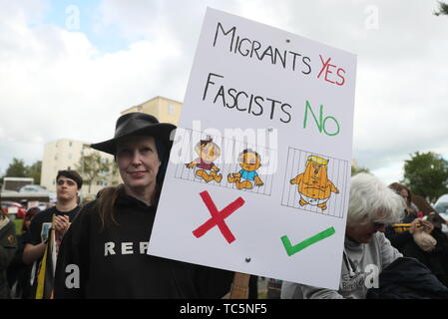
The depth at the woman in black hat at (129,228) is 1.94 metres.
Between the man with glasses at (58,211) and the black wide-brim hat at (137,129), the one that comes first in depth is the black wide-brim hat.
In this image, the depth of the white protest placard at (261,155) is roughly 1.83 metres.
The surface at (124,217) lies at roughly 1.98 metres from the camera.
The estimated depth of the surface at (228,229) from the camera is 1.75 metres.
The segment joining the surface at (251,127) and the white protest placard at (261,155) has a length of 0.11 metres.
As the crow flies, the man with glasses at (58,211) to the woman in black hat at (129,228) is 1.71 metres.
The surface at (266,32) lies at roughly 1.96 metres from the camera.
